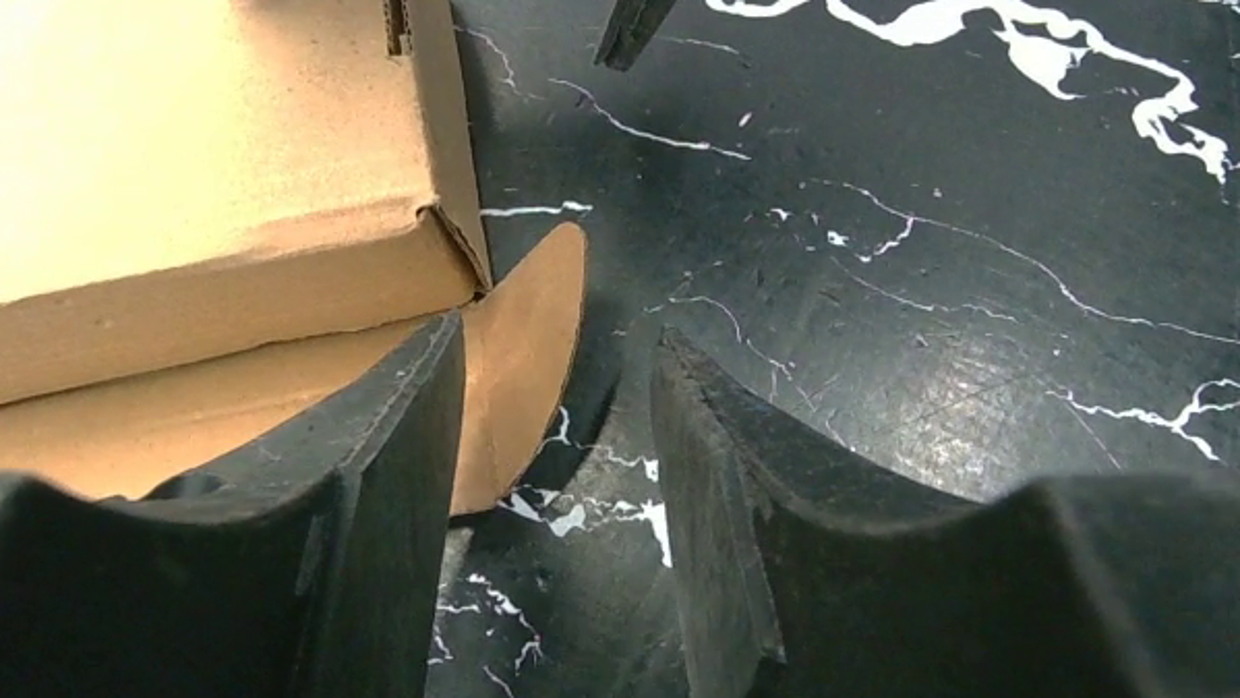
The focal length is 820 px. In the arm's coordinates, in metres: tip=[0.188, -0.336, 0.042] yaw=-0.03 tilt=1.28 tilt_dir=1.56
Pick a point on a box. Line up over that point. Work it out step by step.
Box: at (166, 135)
Going straight down, the gripper lands at: (552, 344)
Gap right in the image ≈ -0.068 m
Gap up in the image ≈ 0.033 m
Image right, in the arm's axes = (cos(yaw), sin(yaw)) = (cos(-0.03), sin(-0.03)) = (1.000, -0.030)
Image up, in the arm's axes = (-sin(yaw), cos(yaw)) = (0.030, 1.000)
Move = gap right × image right + gap up × image up = -0.068 × (1.000, -0.030) + 0.033 × (0.030, 1.000) = (-0.067, 0.035) m
Goal = tip + move = (0.188, -0.336) + (-0.067, 0.035) = (0.121, -0.301) m
Length of the move = √((-0.067)² + 0.035²) = 0.076 m
Lined up before moving (within 0.02 m)? 0.076 ≥ 0.02, so no
